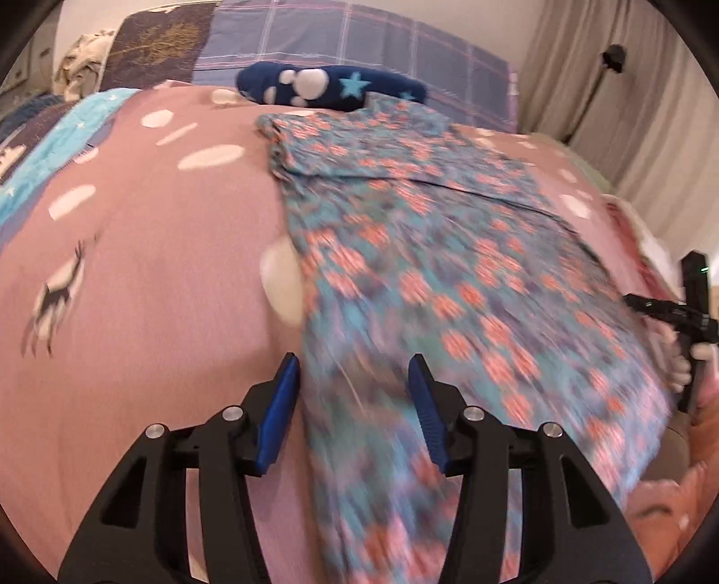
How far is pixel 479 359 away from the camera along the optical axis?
127 millimetres

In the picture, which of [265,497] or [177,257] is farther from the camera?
[177,257]

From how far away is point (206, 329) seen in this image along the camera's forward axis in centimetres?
11.2

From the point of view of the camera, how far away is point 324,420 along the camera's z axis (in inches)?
3.88

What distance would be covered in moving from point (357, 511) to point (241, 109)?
0.522 meters

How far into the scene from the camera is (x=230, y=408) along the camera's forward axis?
2.89 inches

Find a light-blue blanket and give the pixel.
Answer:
(49, 148)

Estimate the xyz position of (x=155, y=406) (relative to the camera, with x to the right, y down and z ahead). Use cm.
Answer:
(-8.2, 4.7, 8.4)

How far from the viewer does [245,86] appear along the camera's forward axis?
15.09 inches

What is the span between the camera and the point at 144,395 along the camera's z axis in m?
0.085

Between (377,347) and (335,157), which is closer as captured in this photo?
(377,347)

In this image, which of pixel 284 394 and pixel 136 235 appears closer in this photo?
pixel 284 394

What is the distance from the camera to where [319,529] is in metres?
0.071

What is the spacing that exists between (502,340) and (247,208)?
0.180m

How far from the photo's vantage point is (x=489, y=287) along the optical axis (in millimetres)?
167

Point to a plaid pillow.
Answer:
(359, 40)

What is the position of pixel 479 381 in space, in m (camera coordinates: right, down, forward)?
(0.059, 0.042, 0.118)

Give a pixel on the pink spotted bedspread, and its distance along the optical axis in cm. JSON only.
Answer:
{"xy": [157, 269], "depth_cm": 12.6}

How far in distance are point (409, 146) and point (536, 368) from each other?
296 mm

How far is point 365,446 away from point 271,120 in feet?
1.089
